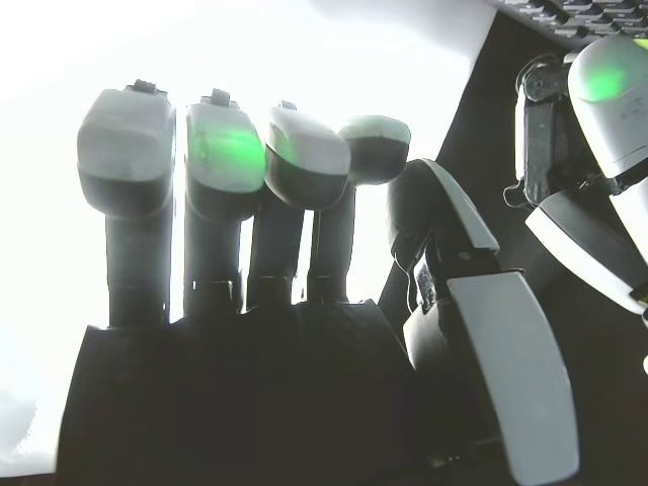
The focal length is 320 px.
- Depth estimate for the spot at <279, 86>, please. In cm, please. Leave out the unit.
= 32.8
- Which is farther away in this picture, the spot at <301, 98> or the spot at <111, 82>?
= spot at <301, 98>
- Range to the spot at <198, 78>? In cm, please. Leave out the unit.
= 29.7
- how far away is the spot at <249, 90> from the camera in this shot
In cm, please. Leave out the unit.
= 32.0
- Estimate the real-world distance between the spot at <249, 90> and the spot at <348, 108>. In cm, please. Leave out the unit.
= 11.3
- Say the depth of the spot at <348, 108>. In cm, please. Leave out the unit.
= 36.7
